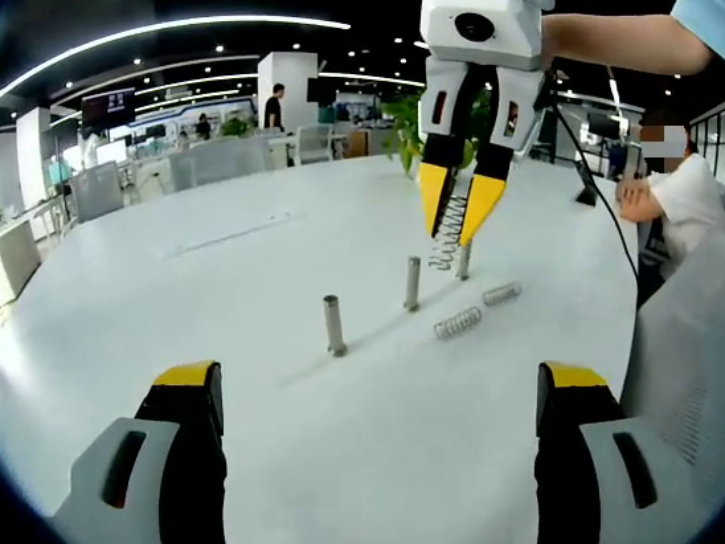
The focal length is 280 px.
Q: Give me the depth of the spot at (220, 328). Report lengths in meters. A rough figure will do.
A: 0.3 m.
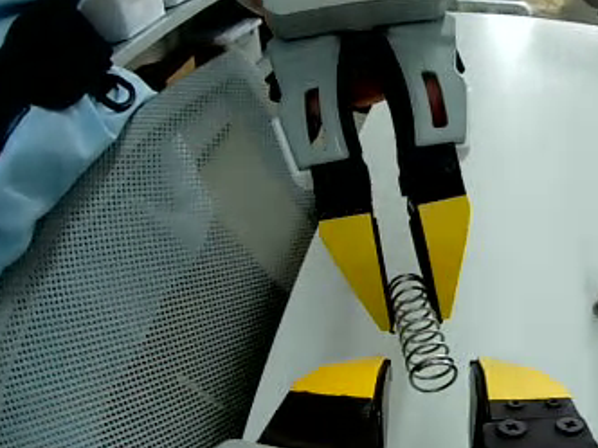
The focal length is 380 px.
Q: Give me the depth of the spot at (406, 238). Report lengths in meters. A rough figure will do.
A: 0.3 m.
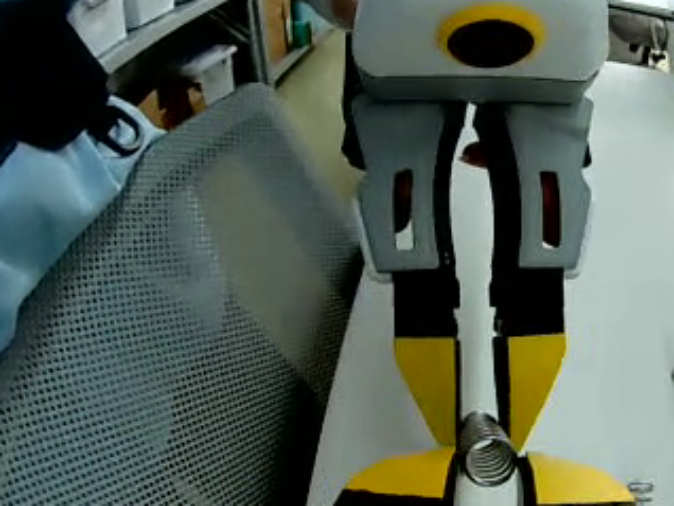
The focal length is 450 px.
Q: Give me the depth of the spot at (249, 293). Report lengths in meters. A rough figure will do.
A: 0.3 m.
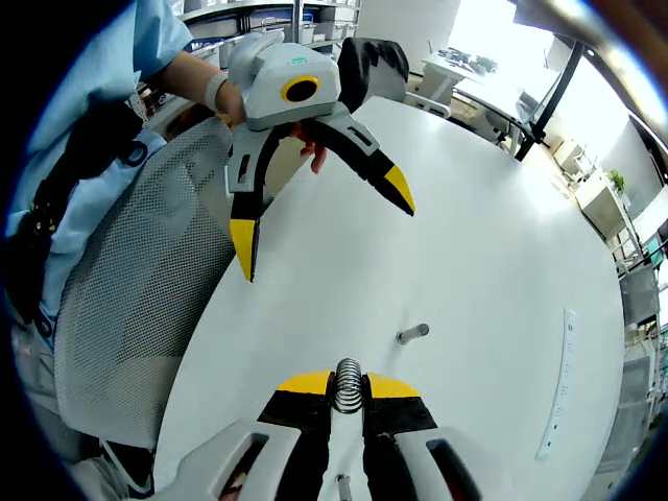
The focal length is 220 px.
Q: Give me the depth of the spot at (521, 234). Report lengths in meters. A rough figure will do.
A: 0.3 m.
